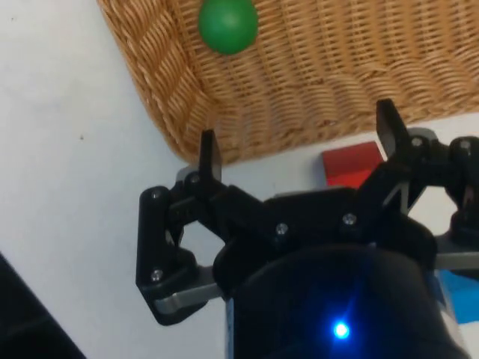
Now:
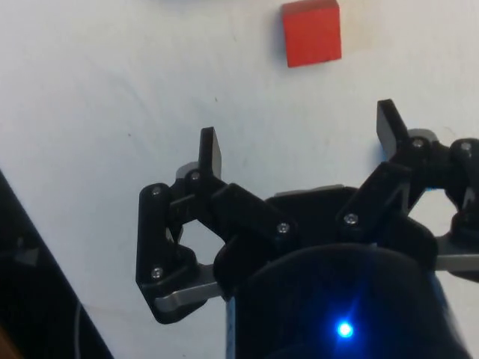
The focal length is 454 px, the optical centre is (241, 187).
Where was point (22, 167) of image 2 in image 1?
[66, 308]
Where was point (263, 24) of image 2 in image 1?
[304, 171]
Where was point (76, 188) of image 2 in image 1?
[121, 322]
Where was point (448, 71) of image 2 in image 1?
out of view
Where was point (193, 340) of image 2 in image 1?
out of view
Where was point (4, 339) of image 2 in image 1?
out of view
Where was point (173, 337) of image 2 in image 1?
out of view
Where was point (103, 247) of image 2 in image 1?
out of view
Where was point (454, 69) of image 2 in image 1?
out of view
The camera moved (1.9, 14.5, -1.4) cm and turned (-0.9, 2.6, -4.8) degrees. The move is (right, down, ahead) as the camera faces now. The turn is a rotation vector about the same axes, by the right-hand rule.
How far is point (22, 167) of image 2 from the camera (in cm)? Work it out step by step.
Same point in image 1: (66, 308)
Lens distortion: small
Corrected for the turn = (66, 308) rotated by (0.9, -2.6, 4.8) degrees = (33, 287)
Shift in y = 287 - 167 = 120 px
Pixels from centre = 287 - 187 = 100 px
Depth = (focal length · move down - pixels from centre · move ahead) / shift = (454 · 14.5 - 100 · (-1.4)) / 120 = (6583 - (-140)) / 120 = 6723 / 120 = 56.0 cm
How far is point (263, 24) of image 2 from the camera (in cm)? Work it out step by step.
Same point in image 1: (304, 171)
Lens distortion: small
Corrected for the turn = (304, 171) rotated by (0.9, -2.6, 4.8) degrees = (285, 168)
Shift in y = 168 - 24 = 144 px
Pixels from centre = 168 - 187 = -19 px
Depth = (focal length · move down - pixels from centre · move ahead) / shift = (454 · 14.5 - (-19) · (-1.4)) / 144 = (6583 - 26.6) / 144 = 6556.4 / 144 = 45.5 cm
